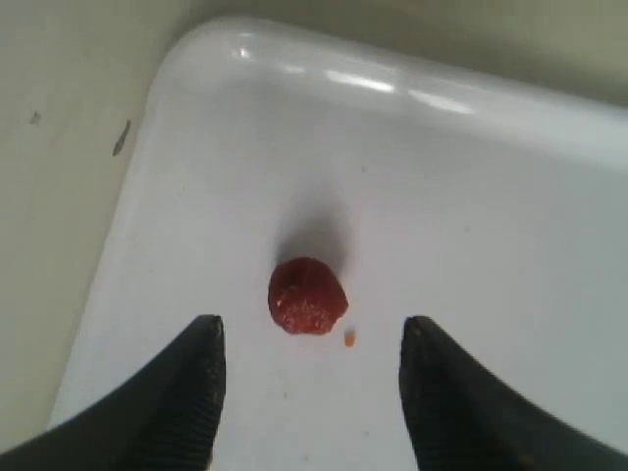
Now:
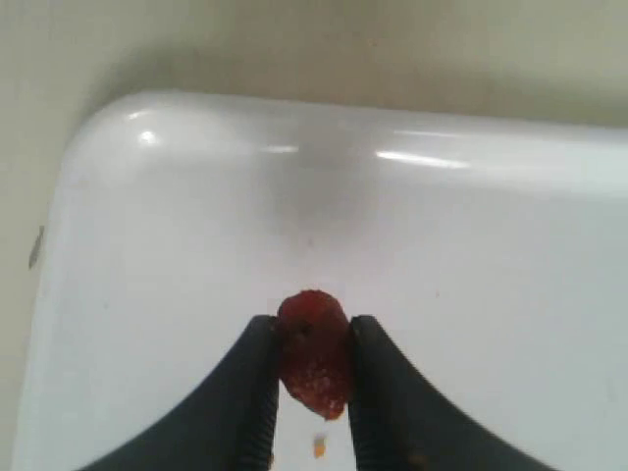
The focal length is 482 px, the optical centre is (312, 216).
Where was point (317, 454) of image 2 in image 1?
[348, 344]
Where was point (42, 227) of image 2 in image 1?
[129, 122]
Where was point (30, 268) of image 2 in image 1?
[114, 156]
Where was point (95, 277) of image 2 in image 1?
[174, 172]
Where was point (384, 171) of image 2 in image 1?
[434, 120]
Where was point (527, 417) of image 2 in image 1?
[524, 339]
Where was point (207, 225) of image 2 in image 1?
[276, 143]
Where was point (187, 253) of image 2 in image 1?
[256, 165]
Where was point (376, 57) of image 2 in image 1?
[439, 22]
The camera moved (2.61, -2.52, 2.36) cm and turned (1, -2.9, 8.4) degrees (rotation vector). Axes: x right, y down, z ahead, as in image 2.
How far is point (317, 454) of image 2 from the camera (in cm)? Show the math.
Match in image 1: (348, 344)
Lens distortion: small
With the camera's turn undone = (348, 344) rotated by (-1, 2.9, -8.4) degrees = (392, 345)
Parallax in y = 345 − 454 = -109 px
Pixels from centre = 345 − 216 = 129 px
Depth = (focal length × move down − pixels from centre × move ahead) / parallax = (482 × (-2.52) − 129 × 2.36) / (-109) = (-1214.64 − 304.44) / (-109) = -1519.08 / (-109) = 13.9 cm
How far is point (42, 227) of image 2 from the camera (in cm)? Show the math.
Match in image 1: (129, 122)
Lens distortion: small
With the camera's turn undone = (129, 122) rotated by (-1, 2.9, -8.4) degrees = (146, 158)
Parallax in x = 146 − 42 = 104 px
Pixels from centre = 146 − 312 = -166 px
Depth = (focal length × move right − pixels from centre × move ahead) / parallax = (482 × 2.61 − (-166) × 2.36) / 104 = (1258.02 − (-391.76)) / 104 = 1649.78 / 104 = 15.9 cm
